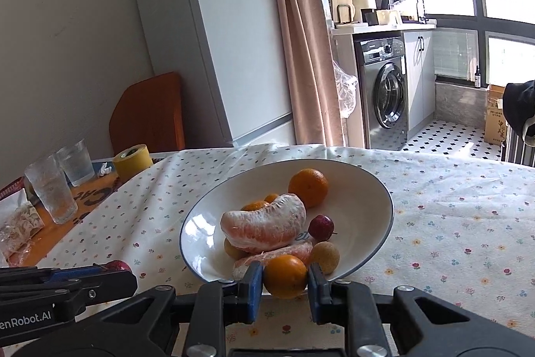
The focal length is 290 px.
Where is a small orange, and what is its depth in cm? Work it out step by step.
Position in the image: (308, 184)
Edge pixels: (296, 173), (323, 199)
Size in the image = sqrt((323 - 296)^2 + (199 - 173)^2) = 37 px
Real size: about 4.1 cm
Distance = focal length * real size / size in the image = 290 * 4.1 / 37 = 32.1 cm
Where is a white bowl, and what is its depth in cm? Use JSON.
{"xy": [359, 207], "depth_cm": 29.1}
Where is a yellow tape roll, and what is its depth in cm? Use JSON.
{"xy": [134, 159], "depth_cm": 50.7}
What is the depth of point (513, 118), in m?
0.784
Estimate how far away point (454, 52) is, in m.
2.074
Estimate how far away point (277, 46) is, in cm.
106.1
